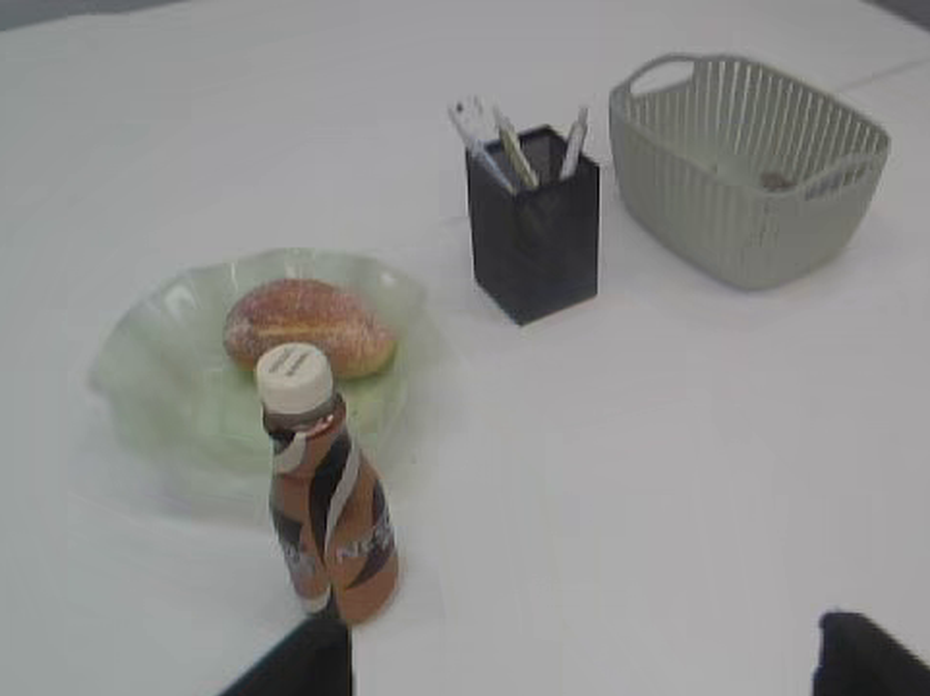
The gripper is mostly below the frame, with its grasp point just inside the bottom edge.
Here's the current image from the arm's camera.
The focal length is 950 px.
whats the distance gripper tips -> the bottle at (331, 507) 36 cm.
